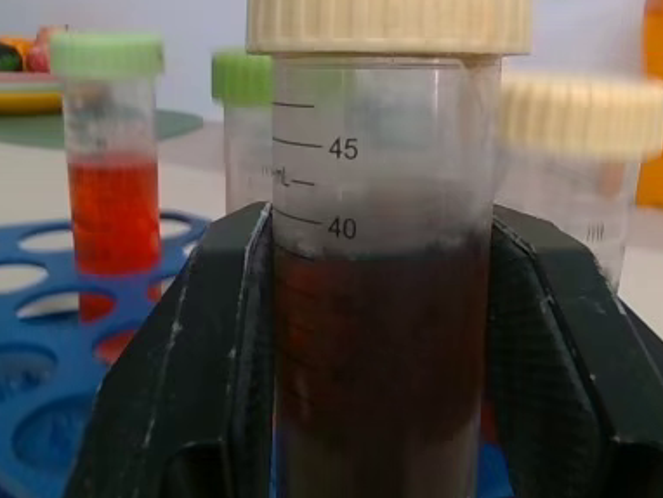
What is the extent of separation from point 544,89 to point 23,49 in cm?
78.1

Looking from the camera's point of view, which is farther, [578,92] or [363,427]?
[578,92]

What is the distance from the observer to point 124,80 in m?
0.196

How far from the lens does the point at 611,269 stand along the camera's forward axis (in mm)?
134

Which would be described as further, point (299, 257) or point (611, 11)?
point (611, 11)

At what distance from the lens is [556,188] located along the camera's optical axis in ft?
0.415

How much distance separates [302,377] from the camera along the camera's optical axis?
0.085 meters

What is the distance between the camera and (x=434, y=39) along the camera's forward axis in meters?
0.071

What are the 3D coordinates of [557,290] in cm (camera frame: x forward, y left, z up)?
(7.2, -2.3, -0.4)

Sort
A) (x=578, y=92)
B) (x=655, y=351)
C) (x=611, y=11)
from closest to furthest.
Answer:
(x=655, y=351), (x=578, y=92), (x=611, y=11)

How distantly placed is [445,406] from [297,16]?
49mm

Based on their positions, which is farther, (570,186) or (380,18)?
(570,186)

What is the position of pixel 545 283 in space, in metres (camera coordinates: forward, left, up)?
(0.074, -0.023, -0.004)

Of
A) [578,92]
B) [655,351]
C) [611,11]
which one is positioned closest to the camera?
[655,351]

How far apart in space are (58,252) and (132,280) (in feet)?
0.128

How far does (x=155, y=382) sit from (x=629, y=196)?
3.88 inches

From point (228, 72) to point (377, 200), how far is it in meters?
0.097

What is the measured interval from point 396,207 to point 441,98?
13 mm

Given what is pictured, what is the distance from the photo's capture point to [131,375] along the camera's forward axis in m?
0.063

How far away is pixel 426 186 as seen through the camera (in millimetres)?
76

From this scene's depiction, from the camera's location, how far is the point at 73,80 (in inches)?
7.75

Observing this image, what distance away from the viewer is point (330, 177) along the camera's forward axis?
0.077 metres

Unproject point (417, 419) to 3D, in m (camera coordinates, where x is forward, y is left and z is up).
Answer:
(0.083, -0.010, -0.020)
